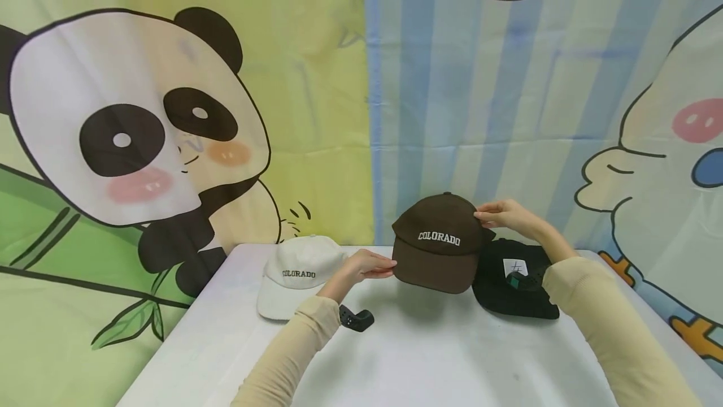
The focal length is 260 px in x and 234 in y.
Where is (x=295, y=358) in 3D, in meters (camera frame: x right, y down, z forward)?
(-0.084, 0.210, 0.324)

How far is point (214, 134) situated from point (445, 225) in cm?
55.0

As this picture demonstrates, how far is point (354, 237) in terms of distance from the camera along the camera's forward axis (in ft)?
2.423

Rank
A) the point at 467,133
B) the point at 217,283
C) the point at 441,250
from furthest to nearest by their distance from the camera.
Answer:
the point at 217,283 > the point at 467,133 > the point at 441,250

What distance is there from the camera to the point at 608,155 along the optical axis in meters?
0.579

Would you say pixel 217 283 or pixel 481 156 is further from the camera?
pixel 217 283

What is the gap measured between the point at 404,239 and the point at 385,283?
168 millimetres

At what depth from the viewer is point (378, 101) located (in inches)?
20.80

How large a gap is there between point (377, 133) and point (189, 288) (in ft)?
1.939

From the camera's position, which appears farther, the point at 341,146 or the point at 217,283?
the point at 217,283

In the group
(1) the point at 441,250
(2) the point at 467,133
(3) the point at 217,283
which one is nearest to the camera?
(1) the point at 441,250

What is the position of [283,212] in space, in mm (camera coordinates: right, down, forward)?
(-216, 26, 710)

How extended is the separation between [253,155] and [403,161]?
1.135 feet

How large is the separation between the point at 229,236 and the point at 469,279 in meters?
0.653

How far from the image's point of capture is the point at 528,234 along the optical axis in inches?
17.35

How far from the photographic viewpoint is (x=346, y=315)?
394 mm

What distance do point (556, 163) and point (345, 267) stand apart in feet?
1.774

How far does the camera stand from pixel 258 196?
27.09 inches

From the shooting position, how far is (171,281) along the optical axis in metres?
0.594

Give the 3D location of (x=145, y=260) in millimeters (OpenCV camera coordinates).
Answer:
(-448, 127, 542)

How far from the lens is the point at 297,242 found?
2.041 feet

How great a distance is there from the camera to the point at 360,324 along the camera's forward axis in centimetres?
39.4
